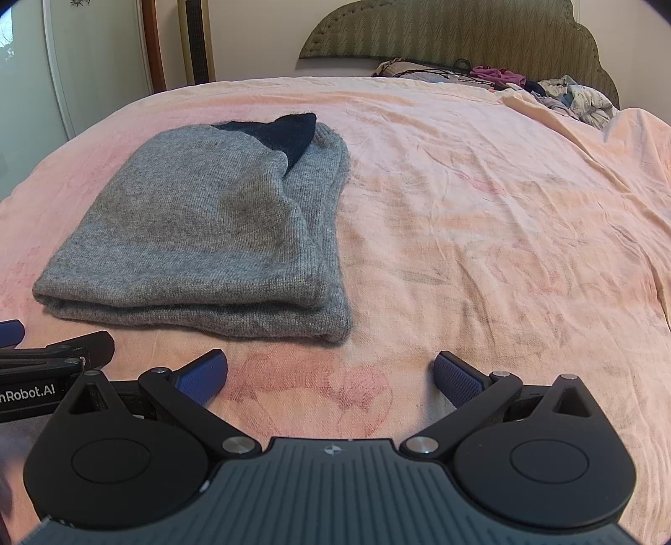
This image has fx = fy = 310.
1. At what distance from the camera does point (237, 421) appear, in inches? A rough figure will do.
5
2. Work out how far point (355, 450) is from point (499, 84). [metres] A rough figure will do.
1.59
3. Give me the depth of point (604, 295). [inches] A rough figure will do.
7
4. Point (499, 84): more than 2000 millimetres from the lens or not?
No.
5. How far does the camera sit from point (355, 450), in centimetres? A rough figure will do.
6
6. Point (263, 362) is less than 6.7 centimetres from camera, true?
No.
